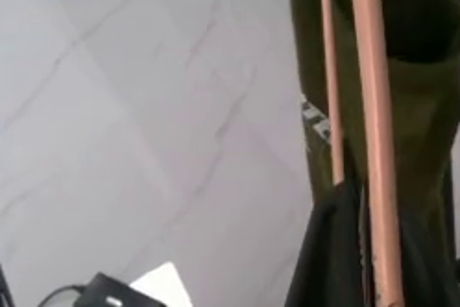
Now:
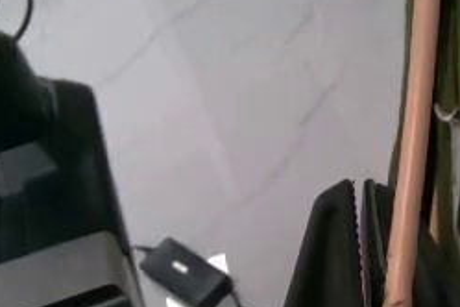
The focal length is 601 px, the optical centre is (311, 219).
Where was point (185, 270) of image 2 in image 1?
[120, 304]
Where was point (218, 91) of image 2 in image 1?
[131, 111]
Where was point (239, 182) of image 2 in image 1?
[163, 203]
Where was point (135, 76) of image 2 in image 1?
[44, 106]
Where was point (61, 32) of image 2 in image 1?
out of view
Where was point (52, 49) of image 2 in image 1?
out of view
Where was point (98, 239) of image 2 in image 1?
out of view
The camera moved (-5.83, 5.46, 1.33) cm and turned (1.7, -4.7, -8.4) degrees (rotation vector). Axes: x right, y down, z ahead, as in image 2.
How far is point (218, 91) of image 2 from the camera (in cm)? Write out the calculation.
In image 1: (131, 111)
Lens distortion: small
With the camera's turn undone = (131, 111) rotated by (-1.7, 4.7, 8.4) degrees = (200, 110)
Shift in y = 110 - 91 = 19 px
Pixels from centre = 110 - 219 = -109 px
Depth = (focal length * move down - pixels from centre * move ahead) / shift = (601 * 5.46 - (-109) * 1.33) / 19 = (3281.46 - (-144.97)) / 19 = 3426.43 / 19 = 180.3 cm
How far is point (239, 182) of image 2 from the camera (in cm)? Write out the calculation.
In image 1: (163, 203)
Lens distortion: small
With the camera's turn undone = (163, 203) rotated by (-1.7, 4.7, 8.4) degrees = (217, 203)
Shift in x = 217 - 239 = -22 px
Pixels from centre = 217 - 311 = -94 px
Depth = (focal length * move right - pixels from centre * move ahead) / shift = (601 * (-5.83) - (-94) * 1.33) / (-22) = (-3503.83 - (-125.02)) / (-22) = -3378.81 / (-22) = 153.6 cm
